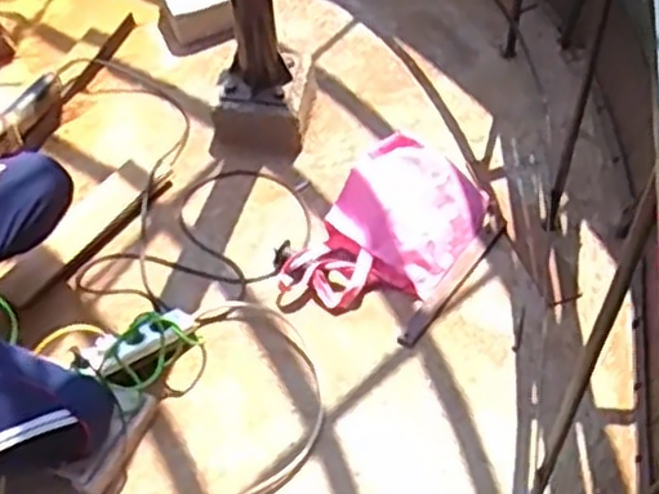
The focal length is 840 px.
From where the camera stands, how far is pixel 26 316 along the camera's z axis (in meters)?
1.643

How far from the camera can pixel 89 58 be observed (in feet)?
6.796

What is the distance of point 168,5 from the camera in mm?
2144

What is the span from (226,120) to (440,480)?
3.051ft

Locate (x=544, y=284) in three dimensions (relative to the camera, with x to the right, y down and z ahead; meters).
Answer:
(0.430, 0.075, 1.664)

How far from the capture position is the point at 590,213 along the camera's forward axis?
5.927 ft

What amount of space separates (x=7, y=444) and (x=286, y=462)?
0.440m

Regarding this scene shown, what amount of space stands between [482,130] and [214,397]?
89.7cm

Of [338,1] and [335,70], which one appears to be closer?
[335,70]

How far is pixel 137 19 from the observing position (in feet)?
7.246

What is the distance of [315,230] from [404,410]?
443mm

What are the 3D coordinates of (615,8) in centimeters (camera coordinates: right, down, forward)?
(68.2, -56.9, 196.7)

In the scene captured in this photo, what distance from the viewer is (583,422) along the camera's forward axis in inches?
58.38

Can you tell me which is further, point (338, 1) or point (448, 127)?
point (338, 1)

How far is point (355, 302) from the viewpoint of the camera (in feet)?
5.392

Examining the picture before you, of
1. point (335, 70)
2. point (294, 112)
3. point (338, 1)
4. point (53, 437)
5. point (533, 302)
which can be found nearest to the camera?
point (53, 437)

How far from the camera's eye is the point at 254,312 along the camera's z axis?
164.0 centimetres

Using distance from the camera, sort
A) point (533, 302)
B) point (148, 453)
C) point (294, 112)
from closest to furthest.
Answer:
point (148, 453), point (533, 302), point (294, 112)

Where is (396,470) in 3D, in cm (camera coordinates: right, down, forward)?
(11.5, 38.2, 144.6)

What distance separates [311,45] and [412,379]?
99.4 centimetres

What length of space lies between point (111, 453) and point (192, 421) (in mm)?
144

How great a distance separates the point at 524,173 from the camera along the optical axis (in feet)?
6.050

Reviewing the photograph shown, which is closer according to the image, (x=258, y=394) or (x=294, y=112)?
(x=258, y=394)
